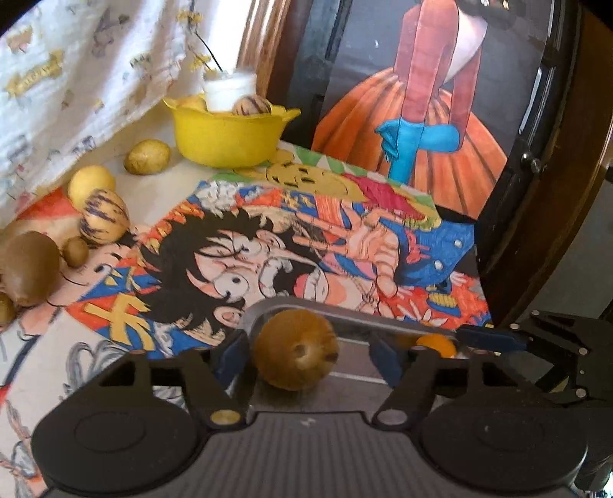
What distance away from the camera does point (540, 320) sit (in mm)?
162

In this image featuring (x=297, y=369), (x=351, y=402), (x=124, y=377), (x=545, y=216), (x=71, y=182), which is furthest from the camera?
(x=545, y=216)

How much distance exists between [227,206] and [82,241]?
0.174 metres

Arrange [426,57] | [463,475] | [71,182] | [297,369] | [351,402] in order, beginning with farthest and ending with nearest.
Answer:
1. [426,57]
2. [71,182]
3. [351,402]
4. [297,369]
5. [463,475]

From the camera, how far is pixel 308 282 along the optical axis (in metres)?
0.252

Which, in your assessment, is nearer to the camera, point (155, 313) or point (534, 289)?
point (155, 313)

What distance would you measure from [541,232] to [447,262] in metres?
0.628

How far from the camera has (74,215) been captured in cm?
23.2

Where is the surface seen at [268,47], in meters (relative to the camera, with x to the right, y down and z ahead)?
(-0.080, -0.412, 0.423)

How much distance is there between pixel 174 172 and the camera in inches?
14.28

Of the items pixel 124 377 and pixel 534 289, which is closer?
pixel 124 377

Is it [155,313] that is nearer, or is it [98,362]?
[98,362]

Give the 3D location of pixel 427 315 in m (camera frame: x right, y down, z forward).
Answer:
(0.110, 0.048, 0.250)

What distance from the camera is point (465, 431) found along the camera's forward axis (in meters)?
0.048

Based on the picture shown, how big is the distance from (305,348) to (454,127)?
0.794 meters

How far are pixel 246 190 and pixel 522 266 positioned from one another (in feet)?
2.716

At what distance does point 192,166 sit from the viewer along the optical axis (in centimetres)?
39.0

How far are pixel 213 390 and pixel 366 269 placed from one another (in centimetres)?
23.3

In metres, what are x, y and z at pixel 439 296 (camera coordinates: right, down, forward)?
(0.135, 0.034, 0.276)

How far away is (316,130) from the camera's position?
0.718 meters

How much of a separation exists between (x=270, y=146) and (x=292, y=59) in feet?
1.330

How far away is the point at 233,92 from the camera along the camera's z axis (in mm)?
330

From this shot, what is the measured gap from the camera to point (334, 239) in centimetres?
31.0
